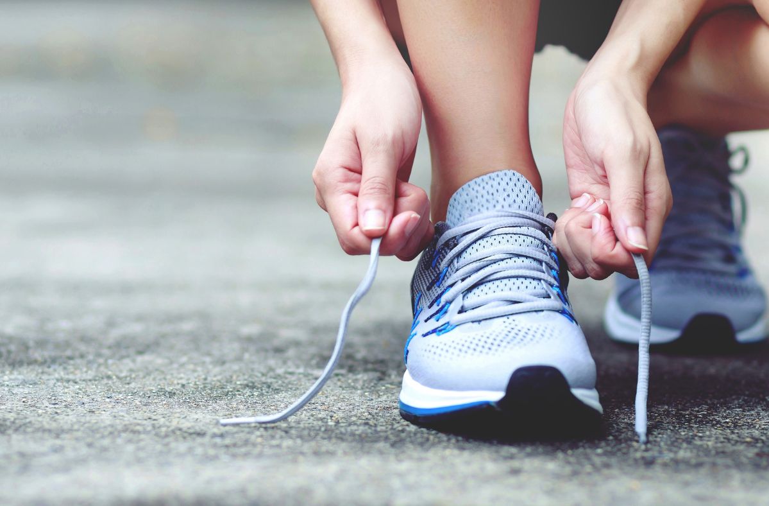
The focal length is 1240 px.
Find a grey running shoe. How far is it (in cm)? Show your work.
Pixel: (497, 318)
Endpoints: (483, 177), (506, 427)
Apparent size = √((506 - 483)² + (427 - 177)²) = 251 px
Real size ≈ 13.4 cm
Depth = focal length · real size / apparent size = 1240 · 13.4 / 251 = 66.2 cm
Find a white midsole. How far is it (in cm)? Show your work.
Pixel: (469, 397)
Endpoints: (401, 393), (599, 402)
Apparent size = √((599 - 401)² + (402 - 393)²) = 198 px
Real size ≈ 10.3 cm
Depth = focal length · real size / apparent size = 1240 · 10.3 / 198 = 64.5 cm
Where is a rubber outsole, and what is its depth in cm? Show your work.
Pixel: (519, 409)
Endpoints: (404, 418), (598, 410)
Apparent size = √((598 - 404)² + (418 - 410)²) = 194 px
Real size ≈ 9.7 cm
Depth = focal length · real size / apparent size = 1240 · 9.7 / 194 = 62.0 cm
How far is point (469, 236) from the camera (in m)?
0.70
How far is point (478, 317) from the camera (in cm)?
66.5
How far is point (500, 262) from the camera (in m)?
0.68
